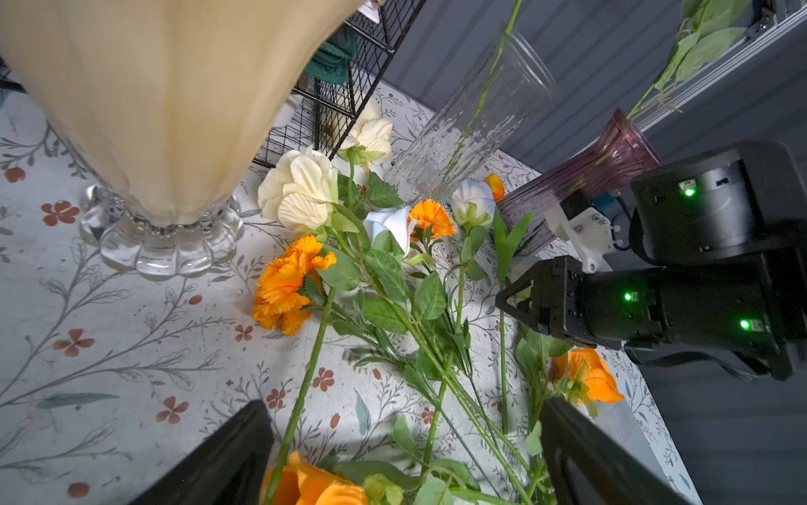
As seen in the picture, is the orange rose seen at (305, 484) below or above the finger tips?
In the picture, the orange rose seen at (305, 484) is below the finger tips.
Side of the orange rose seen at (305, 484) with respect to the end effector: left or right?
I'm going with left.
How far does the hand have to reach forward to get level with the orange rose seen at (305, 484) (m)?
Approx. 0.015 m.
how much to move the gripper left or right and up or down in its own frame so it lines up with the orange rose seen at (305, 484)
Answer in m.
Move the gripper 0.049 m to the left and 0.073 m down.
